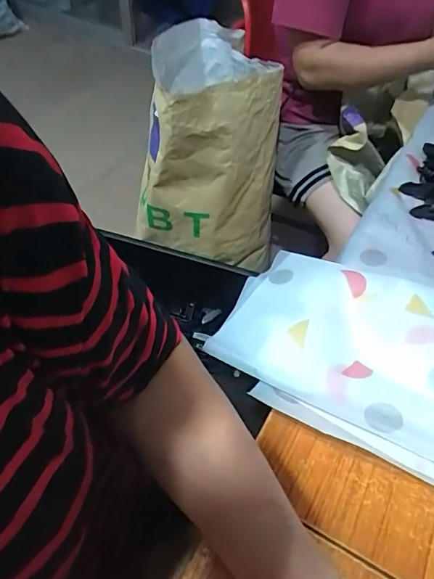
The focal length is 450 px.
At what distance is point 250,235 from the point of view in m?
0.954

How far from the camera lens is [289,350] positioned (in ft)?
1.436

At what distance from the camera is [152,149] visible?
31.45 inches

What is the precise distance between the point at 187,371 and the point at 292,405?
0.155m

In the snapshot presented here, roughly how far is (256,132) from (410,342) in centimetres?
49.0

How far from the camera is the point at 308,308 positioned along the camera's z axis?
0.470m

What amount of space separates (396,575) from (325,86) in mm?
743

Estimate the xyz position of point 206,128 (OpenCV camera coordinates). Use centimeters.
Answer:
(-1.7, -26.3, 73.1)

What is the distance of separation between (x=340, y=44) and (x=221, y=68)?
0.311 meters

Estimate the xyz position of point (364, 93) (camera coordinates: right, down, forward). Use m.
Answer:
(0.264, -0.351, 0.803)

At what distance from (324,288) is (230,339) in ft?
0.387

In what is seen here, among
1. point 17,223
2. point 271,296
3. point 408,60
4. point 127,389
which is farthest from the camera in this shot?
point 408,60

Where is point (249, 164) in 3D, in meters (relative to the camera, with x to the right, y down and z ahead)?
(0.058, -0.225, 0.808)

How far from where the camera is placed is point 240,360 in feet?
1.451

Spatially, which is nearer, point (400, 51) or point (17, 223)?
point (17, 223)

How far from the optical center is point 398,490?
386mm

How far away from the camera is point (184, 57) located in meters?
0.916

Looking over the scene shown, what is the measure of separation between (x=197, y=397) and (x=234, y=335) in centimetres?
14.8

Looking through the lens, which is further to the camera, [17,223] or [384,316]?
[384,316]

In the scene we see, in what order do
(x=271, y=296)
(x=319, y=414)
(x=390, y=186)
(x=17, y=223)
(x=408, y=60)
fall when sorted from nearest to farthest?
1. (x=17, y=223)
2. (x=319, y=414)
3. (x=271, y=296)
4. (x=390, y=186)
5. (x=408, y=60)

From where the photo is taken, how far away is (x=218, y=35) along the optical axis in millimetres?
934

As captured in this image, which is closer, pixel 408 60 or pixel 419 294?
pixel 419 294

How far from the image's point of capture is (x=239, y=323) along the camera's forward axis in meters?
0.471
